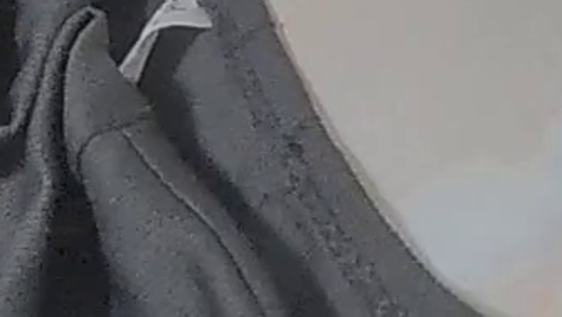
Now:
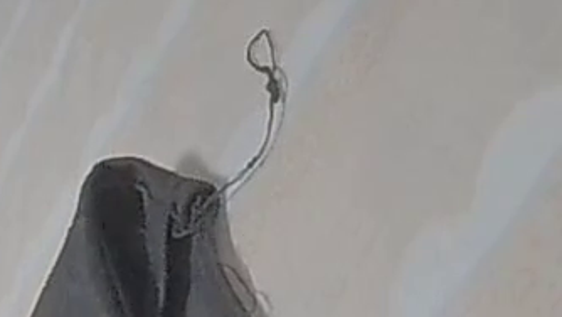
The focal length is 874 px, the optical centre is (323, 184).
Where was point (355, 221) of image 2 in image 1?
out of view
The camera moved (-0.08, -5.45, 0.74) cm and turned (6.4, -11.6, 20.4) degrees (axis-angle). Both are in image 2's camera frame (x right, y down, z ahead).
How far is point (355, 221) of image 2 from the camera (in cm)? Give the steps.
In image 1: out of view, so can't triangulate
Depth by eye ≈ 17.9 cm
